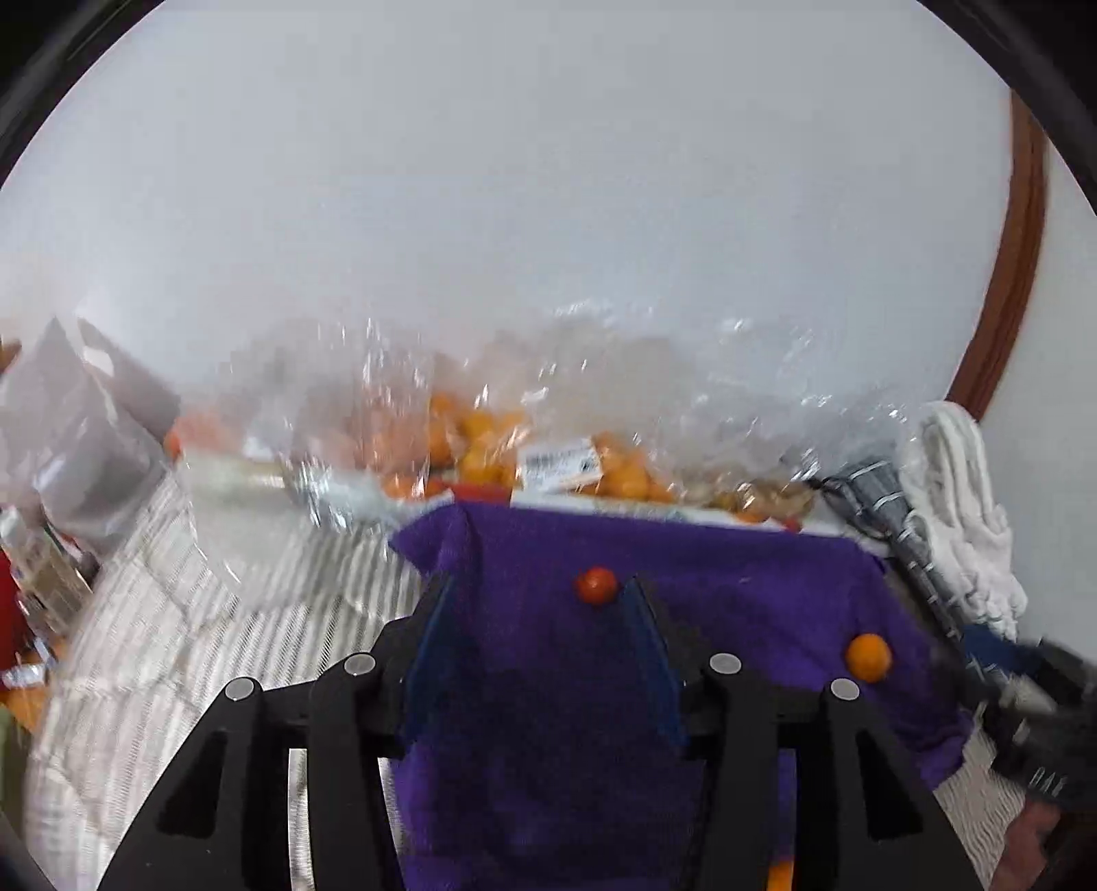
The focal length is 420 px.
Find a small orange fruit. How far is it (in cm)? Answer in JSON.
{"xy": [867, 656], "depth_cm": 19.8}
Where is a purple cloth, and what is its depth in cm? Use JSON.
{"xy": [720, 617], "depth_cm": 24.2}
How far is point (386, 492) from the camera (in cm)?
23.9
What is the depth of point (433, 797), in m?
0.110
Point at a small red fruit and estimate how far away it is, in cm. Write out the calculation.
Position in the image: (594, 585)
Edge pixels: (578, 596), (616, 578)
Apparent size = √((616 - 578)² + (596 - 578)²) = 42 px
Physical size ≈ 2.4 cm
Distance from the camera = focal length × physical size / apparent size = 420 × 2.4 / 42 = 24.0 cm
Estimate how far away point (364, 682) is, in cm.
7.1
